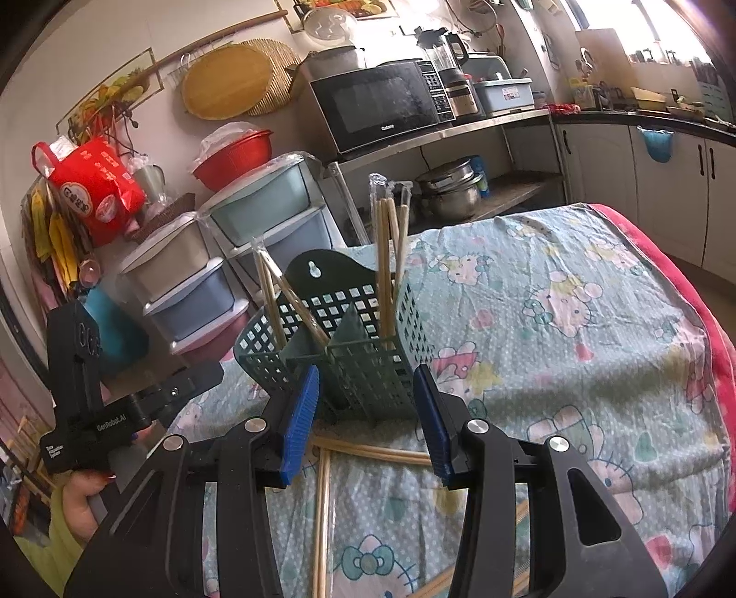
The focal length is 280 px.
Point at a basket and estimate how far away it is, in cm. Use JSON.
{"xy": [366, 372], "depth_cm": 22.5}
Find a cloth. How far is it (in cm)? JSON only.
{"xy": [553, 324], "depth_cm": 26.5}
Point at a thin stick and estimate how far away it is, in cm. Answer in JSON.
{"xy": [264, 275], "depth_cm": 29.9}
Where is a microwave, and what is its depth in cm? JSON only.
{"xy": [351, 113], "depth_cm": 70.7}
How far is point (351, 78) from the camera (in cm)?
66.2
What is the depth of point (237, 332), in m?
0.843
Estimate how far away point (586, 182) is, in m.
0.996
